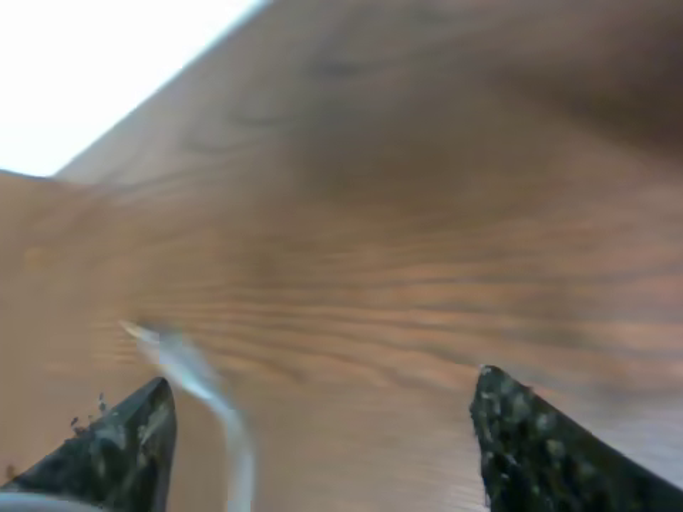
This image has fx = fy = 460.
Question: Of the point at (107, 37) and the point at (530, 370), which sits deeper in the scene?
Answer: My answer is the point at (107, 37).

Question: camera to the point at (453, 332) distance pls
Answer: Estimated at 27.0 cm.

Question: What distance separates the point at (453, 332) from the point at (231, 488)?
Answer: Roughly 24.1 cm.

Question: How far back from the lens is the point at (231, 488)?
Answer: Looks like 37.8 cm.

Question: How far off is the point at (167, 164) from the point at (392, 73)?
Answer: 30.6 cm

Question: Does the point at (167, 164) lie farther from the camera than the point at (392, 73)?
Answer: yep

Question: How far off is the point at (453, 487) from whoever took this picture?
Answer: Close to 25.9 cm.

